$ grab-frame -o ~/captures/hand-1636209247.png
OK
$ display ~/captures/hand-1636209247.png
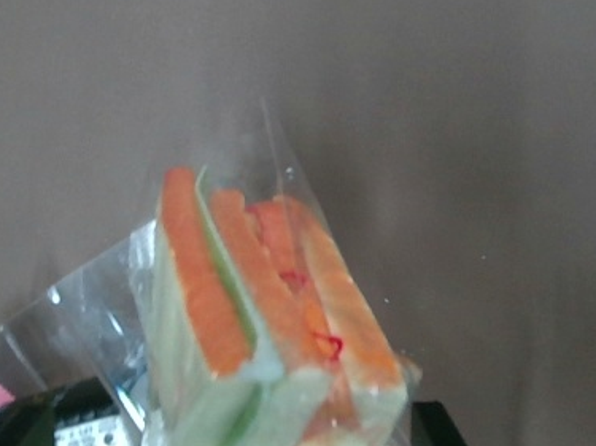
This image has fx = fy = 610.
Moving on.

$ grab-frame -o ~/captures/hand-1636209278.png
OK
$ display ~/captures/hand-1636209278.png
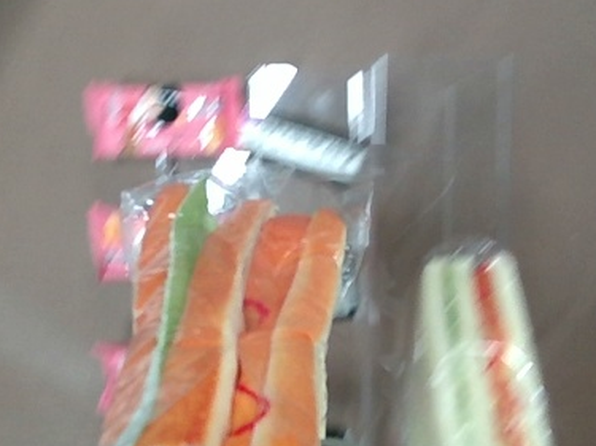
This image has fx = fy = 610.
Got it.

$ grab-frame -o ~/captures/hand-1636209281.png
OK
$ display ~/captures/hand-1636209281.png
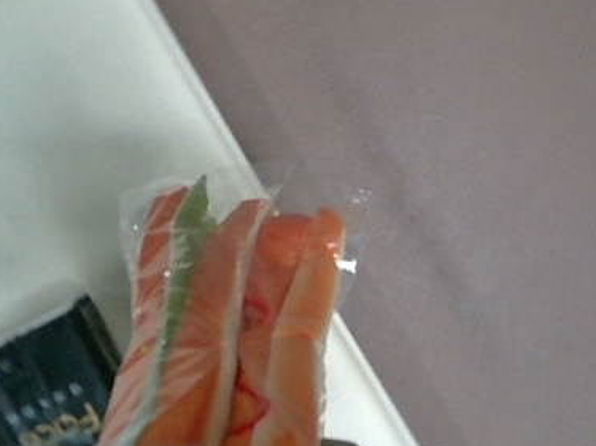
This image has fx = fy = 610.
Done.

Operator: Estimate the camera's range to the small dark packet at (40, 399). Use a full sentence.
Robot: From the lens, the small dark packet at (40, 399) is about 236 millimetres away.
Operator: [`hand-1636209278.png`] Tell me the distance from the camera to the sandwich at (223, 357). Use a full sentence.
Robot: The camera sees the sandwich at (223, 357) at a depth of 118 millimetres.
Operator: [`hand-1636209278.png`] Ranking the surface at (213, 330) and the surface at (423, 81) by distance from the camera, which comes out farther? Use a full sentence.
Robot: Of the pair the surface at (213, 330) and the surface at (423, 81), the one farther out is the surface at (423, 81).
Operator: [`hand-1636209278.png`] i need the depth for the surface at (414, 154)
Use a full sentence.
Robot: Judging by eye, the surface at (414, 154) is 502 millimetres from the camera.
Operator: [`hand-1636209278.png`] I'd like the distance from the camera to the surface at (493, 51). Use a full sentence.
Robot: The surface at (493, 51) lies at roughly 489 millimetres from the camera.
